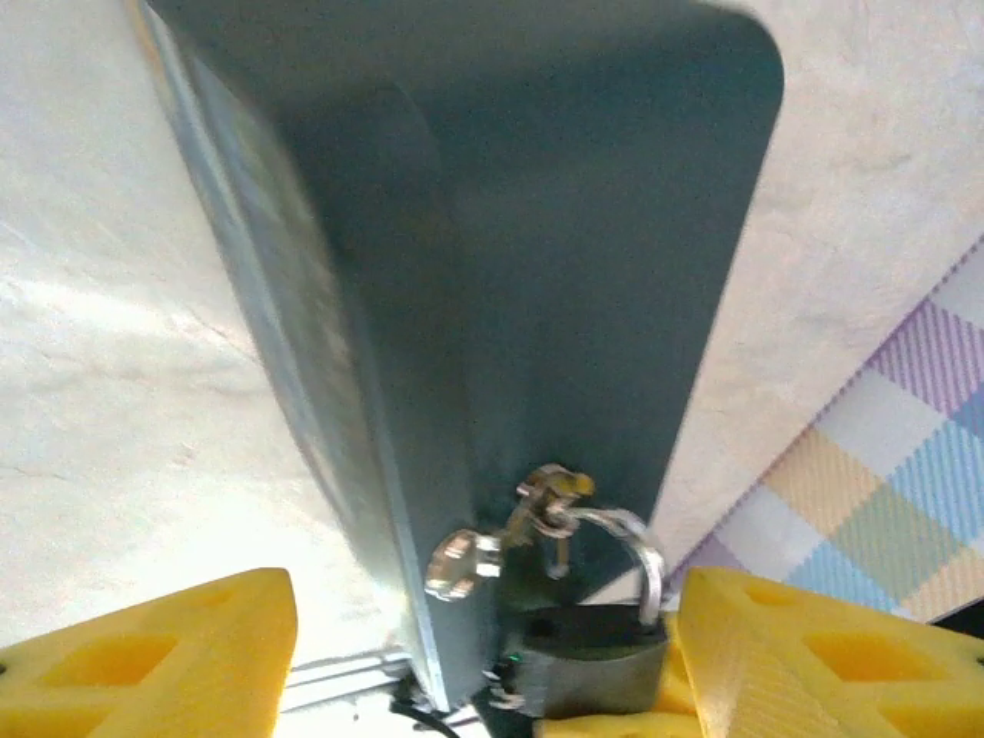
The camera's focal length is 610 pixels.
**Question:** I want to point straight at the padlock near column 581, row 660. In my camera view, up or down? Tell me briefly.
**Answer:** In the picture, down.

**Question:** Along the approach direction, how far is the padlock near column 581, row 660 past the fingertips in metres? A rough figure will do. Tell me briefly.
**Answer:** Roughly 0.02 meters ahead of the tips.

**Question:** On which side, left or right, of the fingers is the padlock near column 581, row 660? Tell me briefly.
**Answer:** Right, as far as I can tell.

